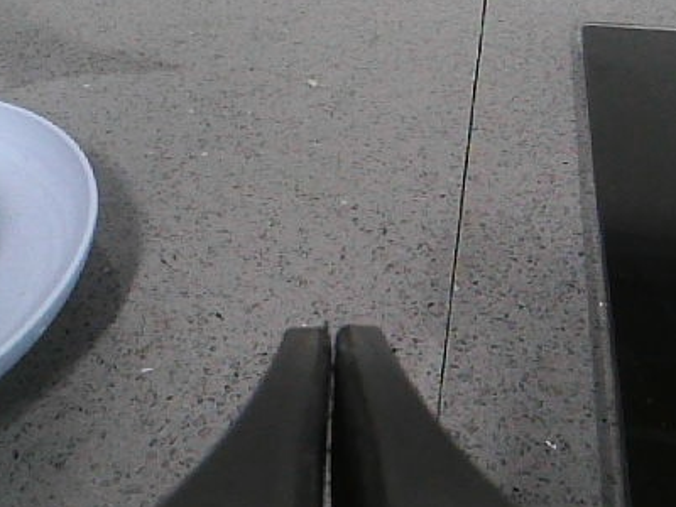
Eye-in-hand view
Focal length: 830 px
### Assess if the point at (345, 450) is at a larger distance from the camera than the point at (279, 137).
no

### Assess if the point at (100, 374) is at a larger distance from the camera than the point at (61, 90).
no

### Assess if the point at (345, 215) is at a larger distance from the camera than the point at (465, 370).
yes

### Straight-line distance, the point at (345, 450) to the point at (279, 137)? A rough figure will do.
35 cm

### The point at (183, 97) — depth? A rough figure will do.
46 cm

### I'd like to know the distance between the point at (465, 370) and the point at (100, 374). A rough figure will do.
13 cm

